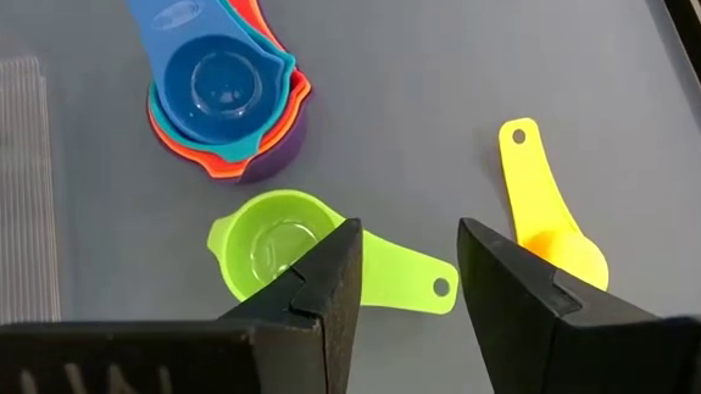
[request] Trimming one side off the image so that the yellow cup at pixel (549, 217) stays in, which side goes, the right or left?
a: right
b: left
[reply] b
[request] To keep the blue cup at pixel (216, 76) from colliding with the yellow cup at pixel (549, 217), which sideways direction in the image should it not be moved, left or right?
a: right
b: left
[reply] a
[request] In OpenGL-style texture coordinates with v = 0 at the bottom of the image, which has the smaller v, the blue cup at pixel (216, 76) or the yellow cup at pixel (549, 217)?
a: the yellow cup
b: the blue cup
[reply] a
